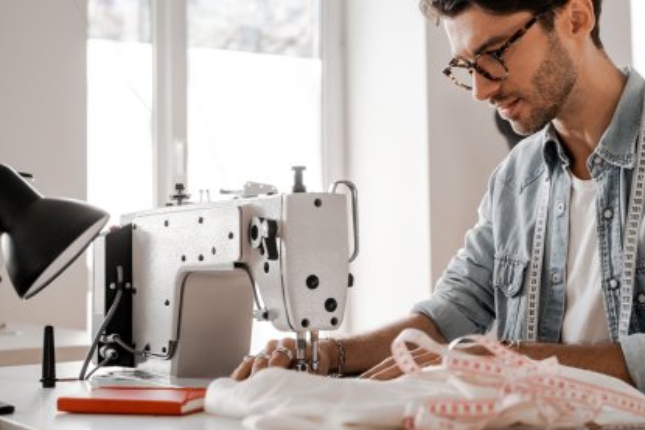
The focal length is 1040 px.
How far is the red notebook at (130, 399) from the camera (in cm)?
128.0
